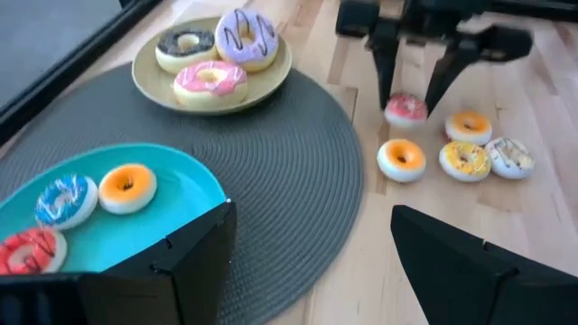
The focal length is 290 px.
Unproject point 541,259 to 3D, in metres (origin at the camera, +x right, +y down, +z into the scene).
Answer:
(0.219, 0.083, 0.254)

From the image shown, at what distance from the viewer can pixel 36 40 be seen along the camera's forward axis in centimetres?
201.5

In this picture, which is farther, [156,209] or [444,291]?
[156,209]

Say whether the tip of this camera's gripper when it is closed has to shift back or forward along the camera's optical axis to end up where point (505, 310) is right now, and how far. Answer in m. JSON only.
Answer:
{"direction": "back", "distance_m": 0.049}

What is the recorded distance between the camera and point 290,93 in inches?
14.60

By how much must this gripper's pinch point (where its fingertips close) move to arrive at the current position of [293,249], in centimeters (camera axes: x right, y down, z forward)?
(-0.8, 5.4, 14.2)

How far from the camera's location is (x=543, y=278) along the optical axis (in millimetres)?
58

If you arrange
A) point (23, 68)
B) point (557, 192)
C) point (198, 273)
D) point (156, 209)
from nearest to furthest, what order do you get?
point (198, 273) → point (156, 209) → point (557, 192) → point (23, 68)

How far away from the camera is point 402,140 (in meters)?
0.306

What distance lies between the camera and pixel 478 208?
282 millimetres

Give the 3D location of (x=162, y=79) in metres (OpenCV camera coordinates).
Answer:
(-0.163, -0.107, 0.366)

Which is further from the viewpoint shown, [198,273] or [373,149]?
[373,149]

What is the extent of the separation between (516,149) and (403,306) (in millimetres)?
210

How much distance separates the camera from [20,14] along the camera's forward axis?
2.185 meters

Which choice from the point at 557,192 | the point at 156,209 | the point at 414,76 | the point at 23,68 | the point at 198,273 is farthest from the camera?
the point at 23,68

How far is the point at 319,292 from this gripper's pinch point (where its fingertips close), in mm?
149

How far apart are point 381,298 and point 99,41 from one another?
47.6 centimetres

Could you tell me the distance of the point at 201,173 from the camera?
0.878 feet

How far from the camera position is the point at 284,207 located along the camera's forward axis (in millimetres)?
274

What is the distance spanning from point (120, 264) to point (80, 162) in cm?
26.5

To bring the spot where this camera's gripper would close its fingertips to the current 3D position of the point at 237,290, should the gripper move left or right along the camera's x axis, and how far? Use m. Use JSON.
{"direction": "left", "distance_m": 0.053}

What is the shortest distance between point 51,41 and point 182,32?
2324 millimetres

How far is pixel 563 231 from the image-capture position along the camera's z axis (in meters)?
0.270

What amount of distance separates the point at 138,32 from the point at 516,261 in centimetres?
53.1

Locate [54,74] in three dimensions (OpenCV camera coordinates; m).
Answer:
(-0.293, -0.112, 0.358)

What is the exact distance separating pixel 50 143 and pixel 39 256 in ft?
0.492

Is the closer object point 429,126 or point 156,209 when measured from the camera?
point 156,209
